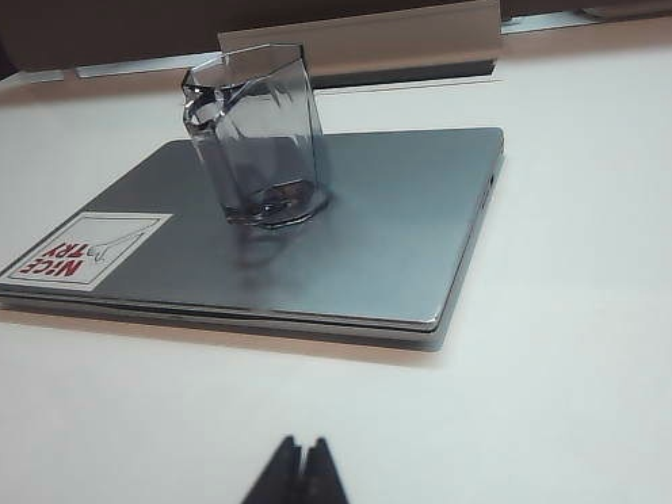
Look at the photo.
To approach the white sticker at (75, 259) from its side facing toward the gripper, should you come in from the right or left, in the camera's view? Right.
Suppose someone rolled the white sticker at (75, 259) directly at the laptop at (370, 273). Would it head toward the left or right of the photo? Right.
